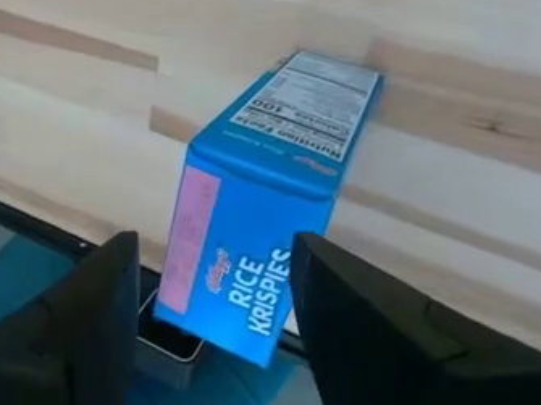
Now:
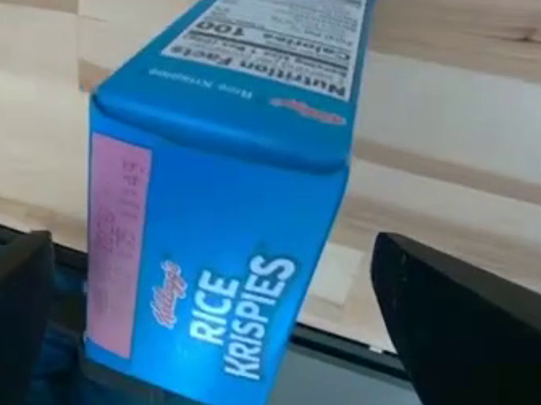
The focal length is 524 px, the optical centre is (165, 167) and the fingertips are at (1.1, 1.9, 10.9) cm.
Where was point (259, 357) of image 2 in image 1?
[271, 318]
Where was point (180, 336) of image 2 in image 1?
[221, 300]
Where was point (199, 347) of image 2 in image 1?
[233, 309]
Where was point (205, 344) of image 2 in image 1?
[238, 307]
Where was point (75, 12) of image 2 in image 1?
[154, 70]
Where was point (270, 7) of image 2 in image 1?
[301, 92]
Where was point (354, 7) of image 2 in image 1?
[361, 96]
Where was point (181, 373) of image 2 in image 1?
[218, 327]
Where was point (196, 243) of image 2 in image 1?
[240, 238]
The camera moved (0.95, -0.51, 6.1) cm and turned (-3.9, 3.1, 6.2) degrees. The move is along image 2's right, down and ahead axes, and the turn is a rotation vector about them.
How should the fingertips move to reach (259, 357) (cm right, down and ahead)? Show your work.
In image 1: (271, 318)
Lens distortion: small
Corrected for the turn = (271, 318) rotated by (3.9, -3.1, -6.2) degrees = (254, 268)
Disparity in y = 268 - 357 = -89 px
Pixels from centre = 268 - 167 = 101 px
Depth = (focal length * move down - pixels from centre * move ahead) / disparity = (524 * (-0.51) - 101 * 6.1) / (-89) = (-267.24 - 616.1) / (-89) = -883.34 / (-89) = 9.9 cm
Right of the camera = (x - centre x) * depth / focal length = (259 - 165) * 9.9 / 524 = 1.8 cm
Down from the camera = (y - centre y) * depth / focal length = (357 - 167) * 9.9 / 524 = 3.6 cm
Offset = (right, down, depth) - fingertips = (1.8, 3.6, 9.9) - (1.1, 1.9, 10.9) = (0.7, 1.7, -1.0) cm
If I closed now, would that point be between the fingertips? maybe
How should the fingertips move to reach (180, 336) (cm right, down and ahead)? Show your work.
In image 1: (221, 300)
Lens distortion: small
Corrected for the turn = (221, 300) rotated by (3.9, -3.1, -6.2) degrees = (204, 257)
Disparity in y = 257 - 336 = -79 px
Pixels from centre = 257 - 167 = 90 px
Depth = (focal length * move down - pixels from centre * move ahead) / disparity = (524 * (-0.51) - 90 * 6.1) / (-79) = (-267.24 - 549) / (-79) = -816.24 / (-79) = 10.3 cm
Right of the camera = (x - centre x) * depth / focal length = (180 - 165) * 10.3 / 524 = 0.3 cm
Down from the camera = (y - centre y) * depth / focal length = (336 - 167) * 10.3 / 524 = 3.3 cm
Offset = (right, down, depth) - fingertips = (0.3, 3.3, 10.3) - (1.1, 1.9, 10.9) = (-0.8, 1.4, -0.6) cm
If I closed now, would that point be between the fingertips? maybe
